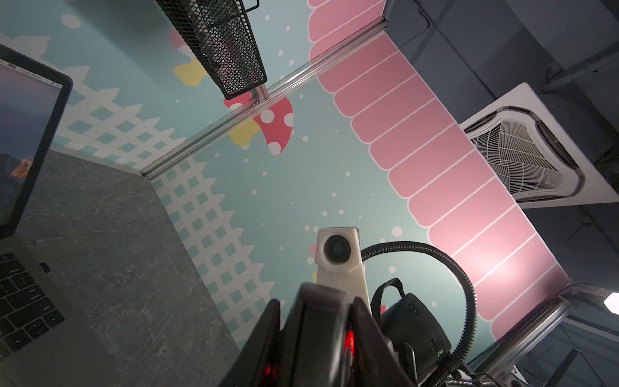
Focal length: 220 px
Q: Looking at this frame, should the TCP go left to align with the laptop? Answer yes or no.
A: Yes.
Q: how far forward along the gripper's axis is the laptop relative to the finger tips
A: About 3.5 inches.
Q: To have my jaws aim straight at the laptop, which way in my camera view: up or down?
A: Down.
